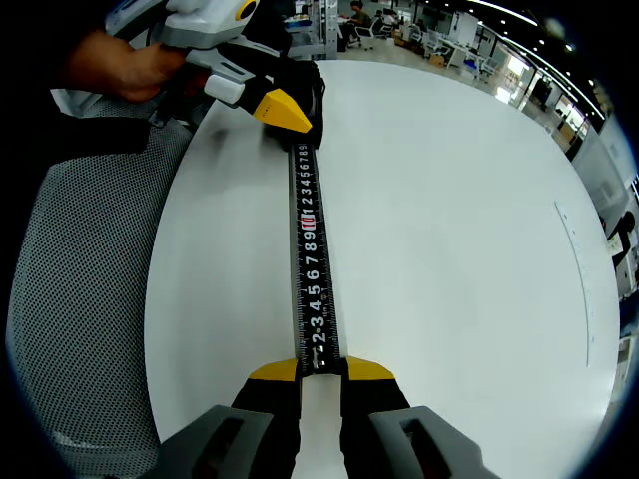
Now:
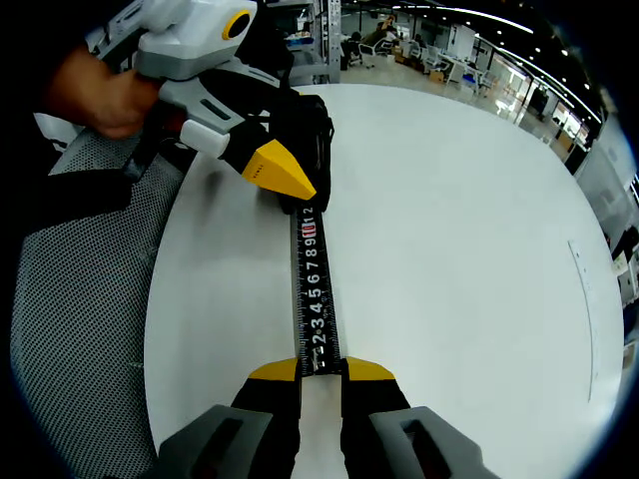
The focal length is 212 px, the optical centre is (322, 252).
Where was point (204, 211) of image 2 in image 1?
[211, 157]
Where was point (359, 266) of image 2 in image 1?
[347, 191]
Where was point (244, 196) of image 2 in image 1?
[246, 149]
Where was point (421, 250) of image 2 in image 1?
[403, 183]
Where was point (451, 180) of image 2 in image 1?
[433, 135]
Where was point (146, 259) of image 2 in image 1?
[154, 204]
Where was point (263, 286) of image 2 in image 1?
[262, 207]
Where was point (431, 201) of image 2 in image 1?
[413, 148]
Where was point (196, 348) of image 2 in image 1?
[196, 266]
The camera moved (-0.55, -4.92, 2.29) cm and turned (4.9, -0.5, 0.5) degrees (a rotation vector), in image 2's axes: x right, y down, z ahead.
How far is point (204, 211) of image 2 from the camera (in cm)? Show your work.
Match in image 1: (211, 157)
Lens distortion: too large to triangulate
Estimated depth: about 19.2 cm
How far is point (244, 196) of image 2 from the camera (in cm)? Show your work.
Match in image 1: (246, 149)
Lens distortion: too large to triangulate
Estimated depth: about 19.9 cm
